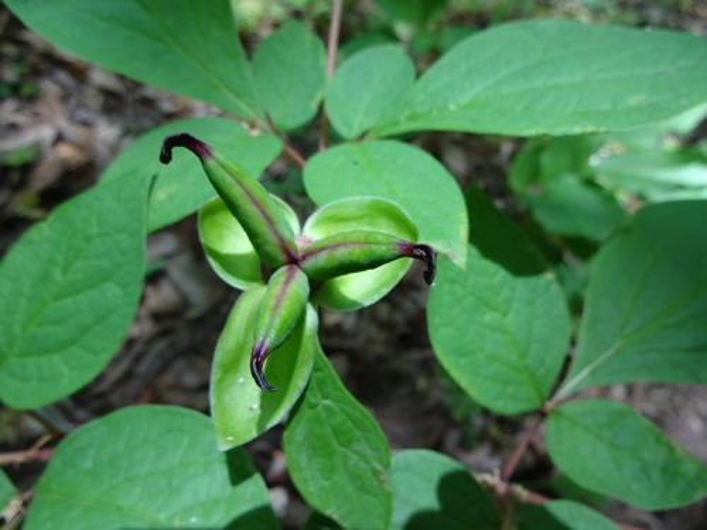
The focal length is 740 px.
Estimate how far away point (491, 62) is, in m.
0.208
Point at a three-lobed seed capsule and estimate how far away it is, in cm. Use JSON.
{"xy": [287, 252], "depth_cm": 15.6}
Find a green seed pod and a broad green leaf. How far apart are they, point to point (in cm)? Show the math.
Green seed pod: pixel (242, 201), depth ≈ 14.8 cm
Broad green leaf: pixel (498, 315), depth ≈ 21.9 cm
Gap across the image ≈ 7.0 cm
Depth gap = 21.9 - 14.8 = 7.1 cm
Distance = sqrt(gap across the image^2 + depth gap^2) = sqrt(7.0^2 + 7.1^2) = 10.0 cm
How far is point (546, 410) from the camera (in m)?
0.237
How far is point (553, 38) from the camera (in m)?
0.205
